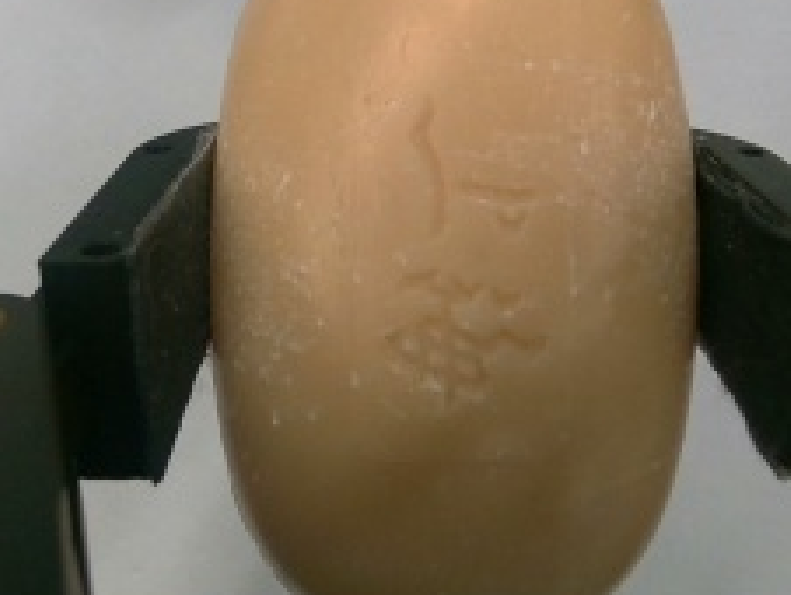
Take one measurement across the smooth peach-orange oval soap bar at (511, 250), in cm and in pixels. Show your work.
True size ≈ 5.5 cm
Endpoints: (215, 250), (694, 250)
Apparent size = 694 - 215 = 479 px
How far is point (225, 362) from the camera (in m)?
0.086
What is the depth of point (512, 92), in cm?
7.8
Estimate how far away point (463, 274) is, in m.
0.076
